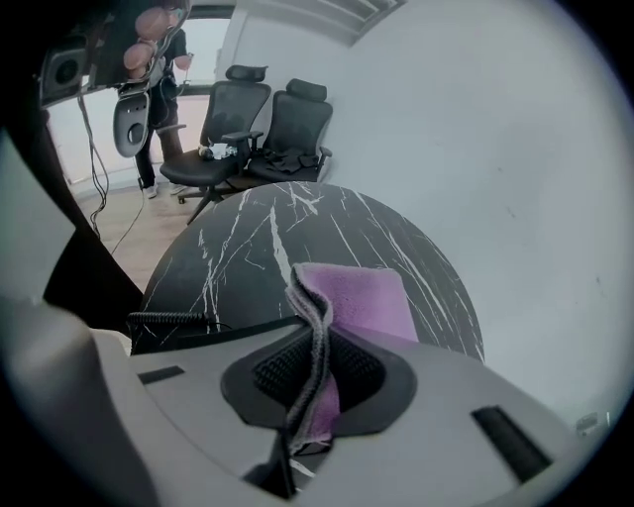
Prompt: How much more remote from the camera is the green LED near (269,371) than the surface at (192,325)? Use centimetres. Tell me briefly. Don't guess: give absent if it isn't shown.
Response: absent

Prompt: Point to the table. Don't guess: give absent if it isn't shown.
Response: (249,233)

